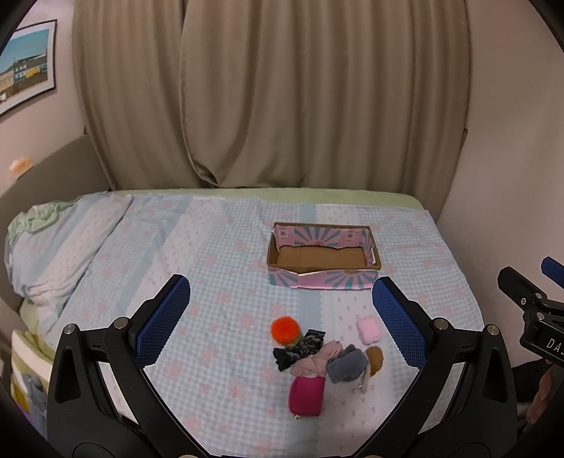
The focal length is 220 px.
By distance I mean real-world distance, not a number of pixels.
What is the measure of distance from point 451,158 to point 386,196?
0.41 metres

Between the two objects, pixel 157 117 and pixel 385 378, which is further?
pixel 157 117

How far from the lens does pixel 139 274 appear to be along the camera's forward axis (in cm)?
63.5

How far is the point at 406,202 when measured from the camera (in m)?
0.97

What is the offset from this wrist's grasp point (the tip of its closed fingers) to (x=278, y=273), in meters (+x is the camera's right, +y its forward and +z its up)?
(-0.011, 0.458, -0.123)

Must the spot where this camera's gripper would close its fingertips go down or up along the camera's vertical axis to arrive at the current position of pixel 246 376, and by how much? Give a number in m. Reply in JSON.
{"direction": "down", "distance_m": 0.343}

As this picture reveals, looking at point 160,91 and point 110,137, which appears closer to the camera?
point 160,91

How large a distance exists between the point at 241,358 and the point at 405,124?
3.709 ft

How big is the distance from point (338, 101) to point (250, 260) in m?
0.76

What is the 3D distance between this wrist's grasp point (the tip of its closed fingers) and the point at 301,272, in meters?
0.46

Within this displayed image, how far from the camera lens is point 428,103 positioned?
2.470ft

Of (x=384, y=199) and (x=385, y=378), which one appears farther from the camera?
(x=384, y=199)

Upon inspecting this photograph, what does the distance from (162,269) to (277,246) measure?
1.363 feet

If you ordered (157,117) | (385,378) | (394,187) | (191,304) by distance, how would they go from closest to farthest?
(385,378) → (191,304) → (157,117) → (394,187)

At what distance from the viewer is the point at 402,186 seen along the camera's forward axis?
1071mm

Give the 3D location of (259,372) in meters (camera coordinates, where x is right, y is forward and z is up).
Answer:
(-0.053, 0.419, -0.369)

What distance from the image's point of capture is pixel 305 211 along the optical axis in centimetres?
90.6

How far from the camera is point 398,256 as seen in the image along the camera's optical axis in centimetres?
69.3

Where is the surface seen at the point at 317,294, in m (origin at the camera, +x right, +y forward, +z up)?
(0.102, 0.605, -0.229)

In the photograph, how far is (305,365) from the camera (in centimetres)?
40.8

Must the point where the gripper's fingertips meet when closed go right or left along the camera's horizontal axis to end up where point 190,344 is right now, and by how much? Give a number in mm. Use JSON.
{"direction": "left", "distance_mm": 240}

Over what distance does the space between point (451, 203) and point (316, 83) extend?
0.89 meters

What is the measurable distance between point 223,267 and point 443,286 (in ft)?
2.48

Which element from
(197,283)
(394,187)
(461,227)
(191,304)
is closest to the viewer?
(191,304)

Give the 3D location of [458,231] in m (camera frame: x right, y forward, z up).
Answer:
(0.861, 0.809, -0.076)

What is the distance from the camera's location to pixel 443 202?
0.94 m

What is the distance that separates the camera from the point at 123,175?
1.09 metres
